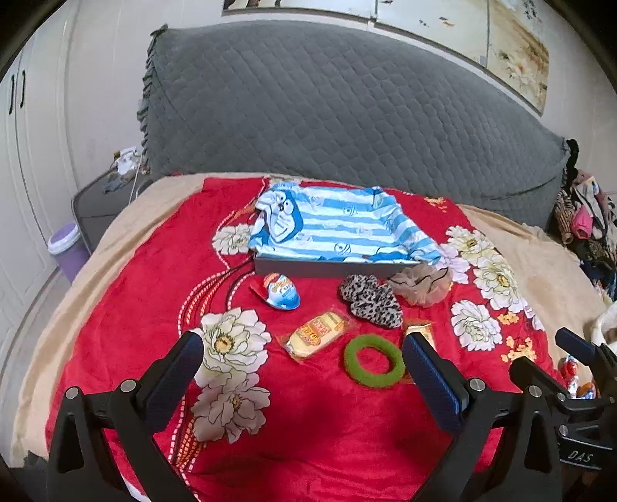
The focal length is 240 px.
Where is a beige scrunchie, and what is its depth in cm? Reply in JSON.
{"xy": [422, 285], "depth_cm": 33.5}
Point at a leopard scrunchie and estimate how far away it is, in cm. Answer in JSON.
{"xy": [371, 300], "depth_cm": 32.9}
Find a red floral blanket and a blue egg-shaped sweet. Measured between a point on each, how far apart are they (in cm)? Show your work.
Red floral blanket: at (147, 278), depth ~ 33.8 cm
Blue egg-shaped sweet: at (280, 292), depth ~ 33.5 cm
Difference in the image plane ~ 23.3 cm
Depth difference = 33.8 - 33.5 = 0.3 cm
Straight-line distance = sqrt(difference in the image plane**2 + depth difference**2) = sqrt(23.3**2 + 0.3**2) = 23.3 cm
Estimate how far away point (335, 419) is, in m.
0.222
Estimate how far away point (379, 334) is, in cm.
31.9
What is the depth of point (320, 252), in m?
0.448
